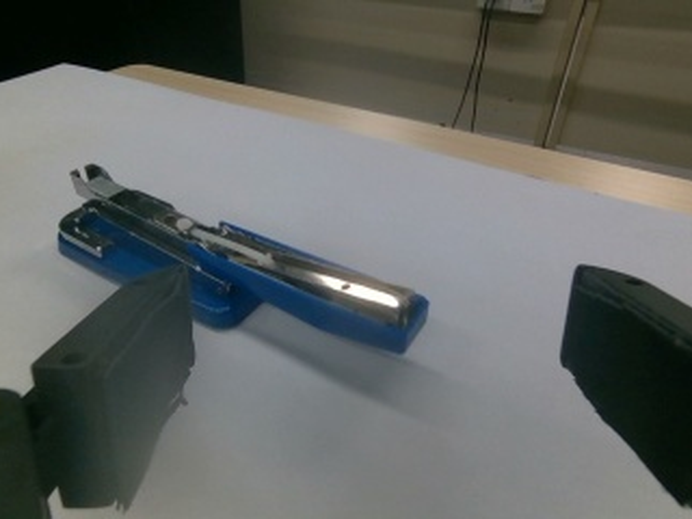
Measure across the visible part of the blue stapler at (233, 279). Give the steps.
Actual size ≈ 4.7 cm
Opposite edges: (215, 328), (252, 234)
Size in the image = sqrt((252 - 215)^2 + (328 - 234)^2) = 101 px
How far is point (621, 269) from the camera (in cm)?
25.3
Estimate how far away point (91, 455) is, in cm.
6.4
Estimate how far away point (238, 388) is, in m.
0.195
